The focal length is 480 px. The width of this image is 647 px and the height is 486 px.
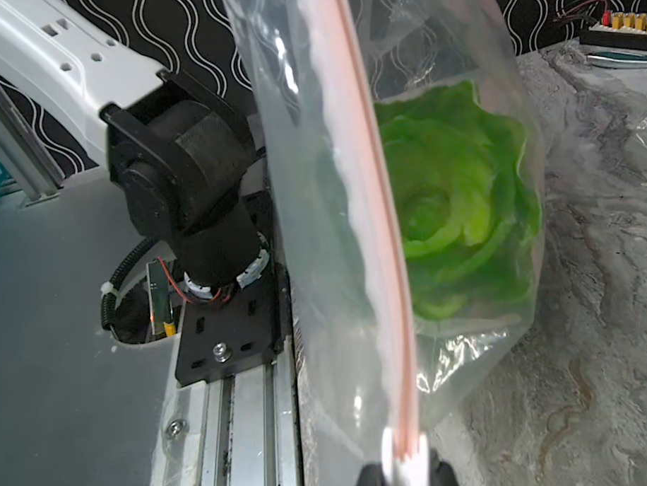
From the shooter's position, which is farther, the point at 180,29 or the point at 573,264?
the point at 180,29

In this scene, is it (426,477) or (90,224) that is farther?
(90,224)

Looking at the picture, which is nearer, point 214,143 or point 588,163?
point 214,143

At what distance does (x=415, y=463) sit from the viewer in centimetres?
8.4

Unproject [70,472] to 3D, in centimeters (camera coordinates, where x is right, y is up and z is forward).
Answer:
(-15.2, -13.2, 33.7)

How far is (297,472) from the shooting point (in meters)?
0.284

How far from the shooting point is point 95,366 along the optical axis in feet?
1.317

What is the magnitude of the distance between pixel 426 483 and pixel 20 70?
349mm

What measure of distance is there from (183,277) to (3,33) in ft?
0.606

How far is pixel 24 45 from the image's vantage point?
321mm

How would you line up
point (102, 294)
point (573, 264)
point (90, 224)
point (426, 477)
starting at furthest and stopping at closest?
point (90, 224) → point (102, 294) → point (573, 264) → point (426, 477)

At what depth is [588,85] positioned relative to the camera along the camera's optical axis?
0.479 metres

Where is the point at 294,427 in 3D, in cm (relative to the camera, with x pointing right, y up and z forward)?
(-1.5, -10.5, 30.5)

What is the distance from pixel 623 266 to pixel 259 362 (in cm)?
26.1

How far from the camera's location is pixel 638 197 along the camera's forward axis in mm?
339

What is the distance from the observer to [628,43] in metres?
0.500

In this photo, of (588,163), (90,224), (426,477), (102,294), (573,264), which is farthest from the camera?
(90,224)

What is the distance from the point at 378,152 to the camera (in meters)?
0.076

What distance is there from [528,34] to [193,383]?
0.601 m

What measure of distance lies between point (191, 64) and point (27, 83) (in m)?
0.310

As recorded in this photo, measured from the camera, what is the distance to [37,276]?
20.62 inches

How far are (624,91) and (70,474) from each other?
56.1 centimetres

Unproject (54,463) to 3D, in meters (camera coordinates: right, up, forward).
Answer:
(-0.166, -0.130, 0.348)
